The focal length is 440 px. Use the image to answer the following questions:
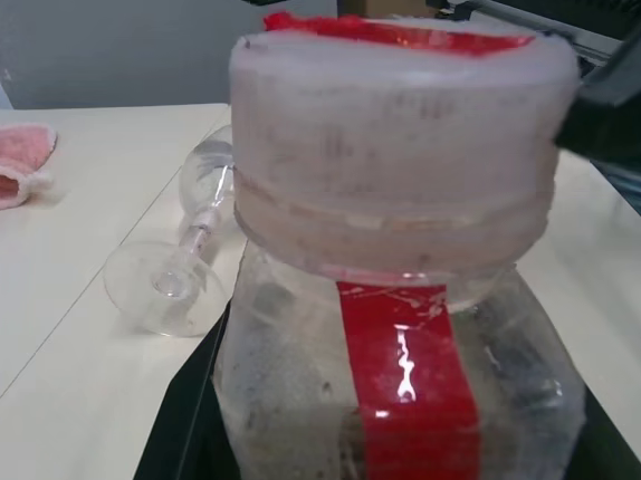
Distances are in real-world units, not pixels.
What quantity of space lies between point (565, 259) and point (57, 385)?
31.4 cm

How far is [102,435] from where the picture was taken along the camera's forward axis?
0.678 ft

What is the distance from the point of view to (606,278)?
0.272m

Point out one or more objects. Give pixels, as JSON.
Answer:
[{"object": "red label strip", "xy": [410, 402]}]

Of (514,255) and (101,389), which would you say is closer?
(514,255)

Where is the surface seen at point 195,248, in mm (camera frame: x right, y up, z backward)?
(-75, -5, -268)

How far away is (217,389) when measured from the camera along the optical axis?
0.206 feet

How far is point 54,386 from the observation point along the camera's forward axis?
23.3 centimetres

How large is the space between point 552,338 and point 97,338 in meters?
0.258

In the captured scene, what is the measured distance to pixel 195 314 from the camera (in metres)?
0.262

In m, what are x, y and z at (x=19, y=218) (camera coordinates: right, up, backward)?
(-0.261, 0.019, -0.379)

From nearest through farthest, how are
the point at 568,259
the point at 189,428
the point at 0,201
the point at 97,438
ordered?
the point at 189,428 < the point at 97,438 < the point at 568,259 < the point at 0,201

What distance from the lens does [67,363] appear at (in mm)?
244

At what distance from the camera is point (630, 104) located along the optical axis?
6.1 centimetres

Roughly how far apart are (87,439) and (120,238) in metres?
0.174

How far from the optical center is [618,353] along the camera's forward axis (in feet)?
0.741

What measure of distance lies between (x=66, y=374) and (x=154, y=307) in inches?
2.26

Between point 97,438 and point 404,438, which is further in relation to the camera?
point 97,438
